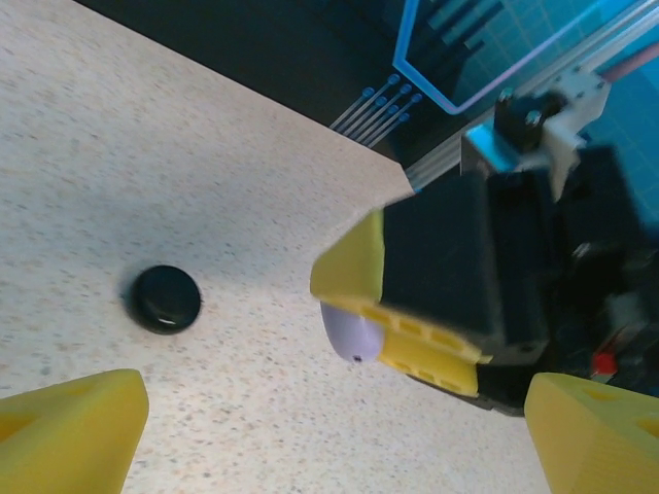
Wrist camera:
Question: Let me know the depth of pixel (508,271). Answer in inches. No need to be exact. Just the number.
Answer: 5

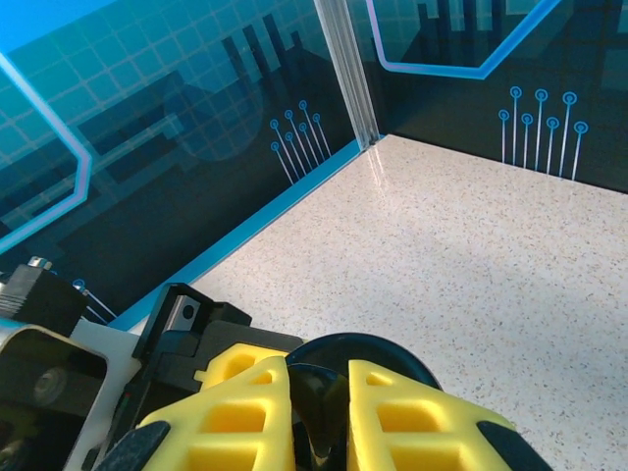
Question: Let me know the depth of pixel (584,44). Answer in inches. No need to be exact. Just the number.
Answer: 18

